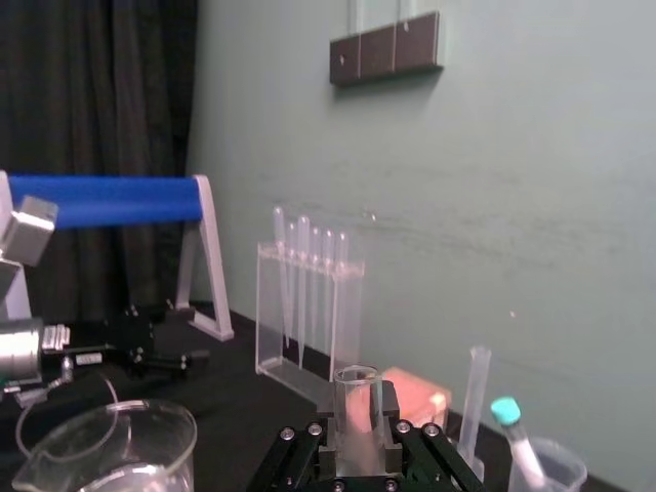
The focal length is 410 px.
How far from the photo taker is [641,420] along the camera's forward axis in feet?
1.934

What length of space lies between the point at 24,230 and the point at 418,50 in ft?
2.209

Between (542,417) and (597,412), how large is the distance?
87 mm

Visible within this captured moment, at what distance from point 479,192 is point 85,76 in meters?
0.930

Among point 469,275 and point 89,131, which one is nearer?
point 469,275

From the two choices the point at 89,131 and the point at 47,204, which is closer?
the point at 47,204

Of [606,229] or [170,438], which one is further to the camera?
[606,229]

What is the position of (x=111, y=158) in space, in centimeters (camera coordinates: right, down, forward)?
(-52.1, -22.2, 94.4)

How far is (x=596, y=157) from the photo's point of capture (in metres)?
0.591

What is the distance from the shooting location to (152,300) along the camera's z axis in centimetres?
94.1

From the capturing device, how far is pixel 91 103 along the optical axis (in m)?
0.955

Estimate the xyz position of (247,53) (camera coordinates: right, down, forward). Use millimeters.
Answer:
(-240, -563, 1135)

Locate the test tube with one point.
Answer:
(359, 399)

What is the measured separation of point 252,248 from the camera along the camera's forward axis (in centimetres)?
123.4

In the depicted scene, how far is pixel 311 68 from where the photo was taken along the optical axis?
969 mm

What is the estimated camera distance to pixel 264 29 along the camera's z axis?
106.9cm

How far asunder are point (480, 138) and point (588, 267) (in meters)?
0.275

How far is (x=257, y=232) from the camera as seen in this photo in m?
1.206
